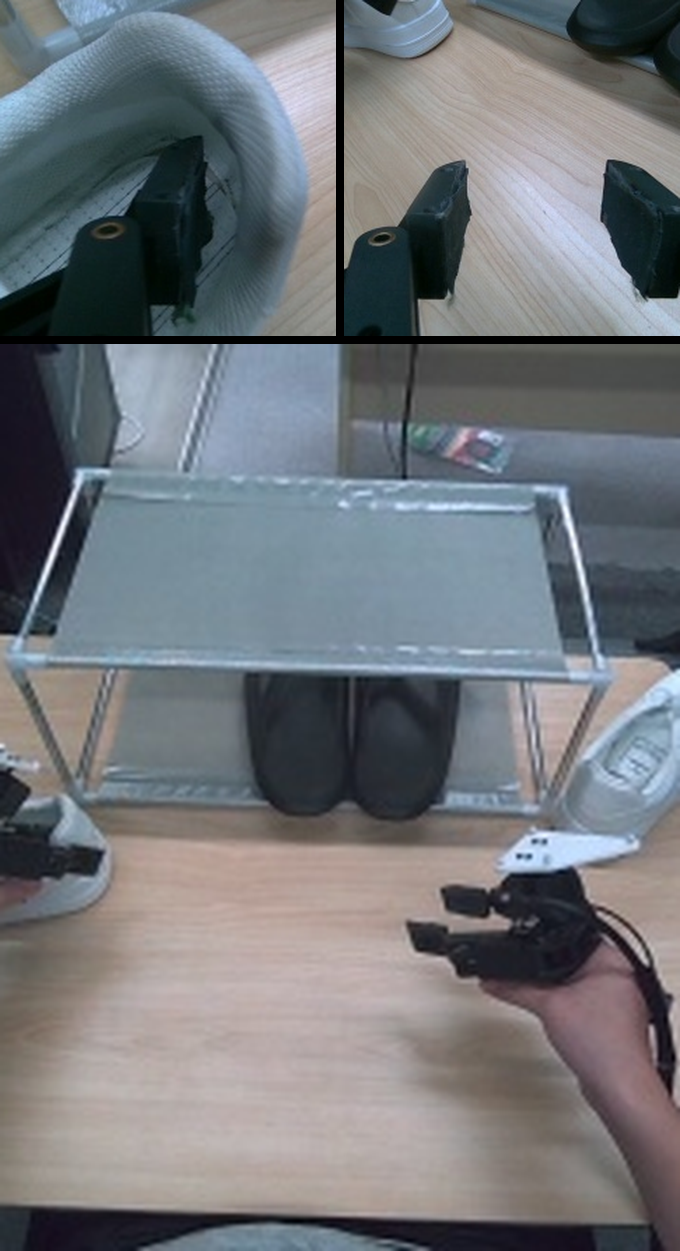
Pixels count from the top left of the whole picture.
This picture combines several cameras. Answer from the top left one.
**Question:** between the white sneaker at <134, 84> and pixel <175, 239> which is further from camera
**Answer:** The white sneaker at <134, 84> sits farther back.

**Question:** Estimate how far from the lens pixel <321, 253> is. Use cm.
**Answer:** The depth is 15.6 cm.

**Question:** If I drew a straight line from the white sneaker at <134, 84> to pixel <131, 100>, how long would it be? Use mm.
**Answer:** The distance is about 5 mm.

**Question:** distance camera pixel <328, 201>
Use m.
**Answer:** Estimated at 0.162 m.

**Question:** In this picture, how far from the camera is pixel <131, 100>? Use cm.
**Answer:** Looks like 11.8 cm.

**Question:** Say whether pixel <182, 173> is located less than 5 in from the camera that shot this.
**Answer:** yep

